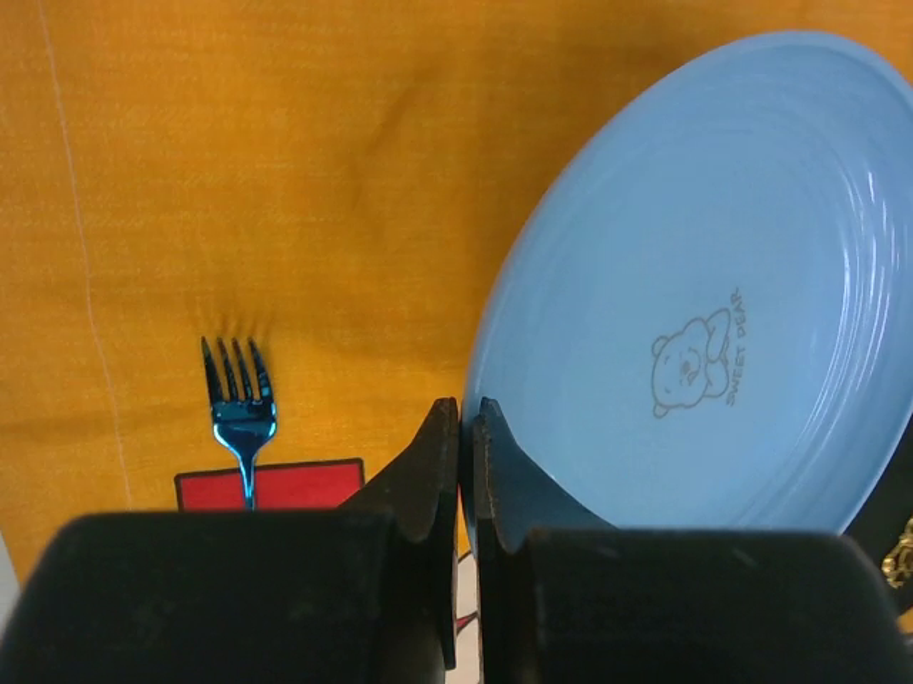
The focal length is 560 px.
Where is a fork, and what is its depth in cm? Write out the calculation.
Pixel: (243, 421)
Edges: (212, 425), (276, 417)
Apparent size = √((276 - 212)² + (425 - 417)²) = 64 px
Actual size ≈ 2.4 cm
Depth = focal length · actual size / apparent size = 560 · 2.4 / 64 = 21.0 cm
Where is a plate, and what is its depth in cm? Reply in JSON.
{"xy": [695, 338], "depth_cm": 18.6}
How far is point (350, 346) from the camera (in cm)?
21.5
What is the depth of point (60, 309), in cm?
18.9
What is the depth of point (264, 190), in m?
0.190
